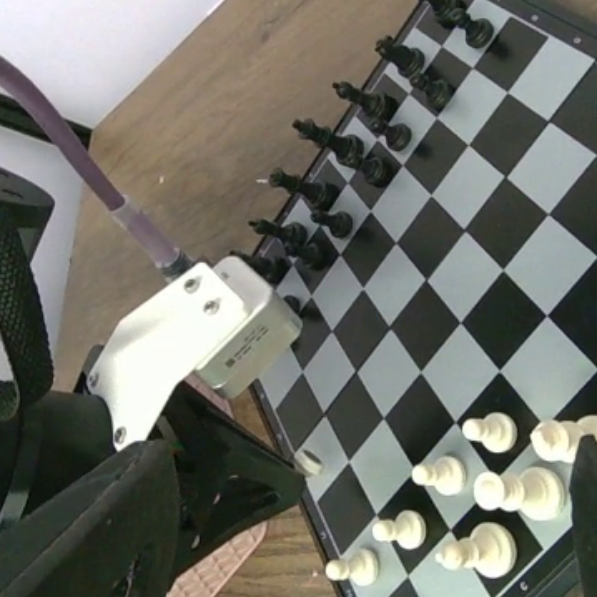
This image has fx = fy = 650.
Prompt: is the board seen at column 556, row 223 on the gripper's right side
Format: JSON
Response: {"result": true}

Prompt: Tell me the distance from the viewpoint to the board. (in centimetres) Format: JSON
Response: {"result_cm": 27.7}

